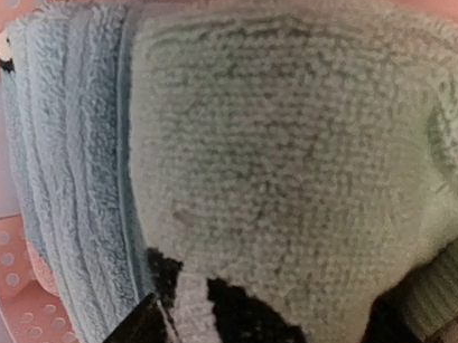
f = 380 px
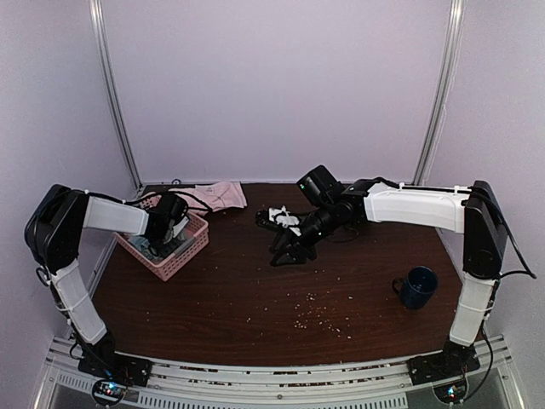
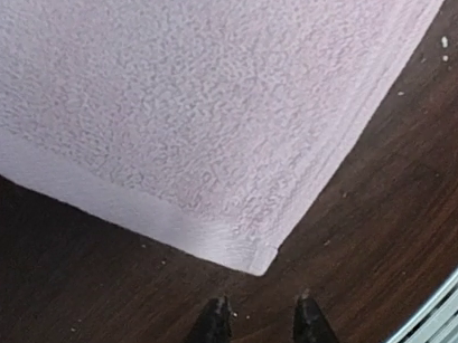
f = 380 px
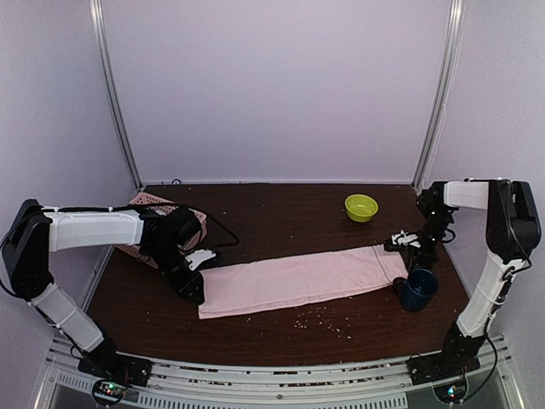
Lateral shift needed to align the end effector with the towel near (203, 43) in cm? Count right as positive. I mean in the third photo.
-1.9
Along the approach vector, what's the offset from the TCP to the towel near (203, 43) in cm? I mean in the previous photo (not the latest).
5.5
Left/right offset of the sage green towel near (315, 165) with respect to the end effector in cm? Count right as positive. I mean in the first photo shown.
0.8
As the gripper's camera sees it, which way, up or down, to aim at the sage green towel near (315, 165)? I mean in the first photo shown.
up
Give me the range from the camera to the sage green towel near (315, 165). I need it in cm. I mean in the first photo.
5.9
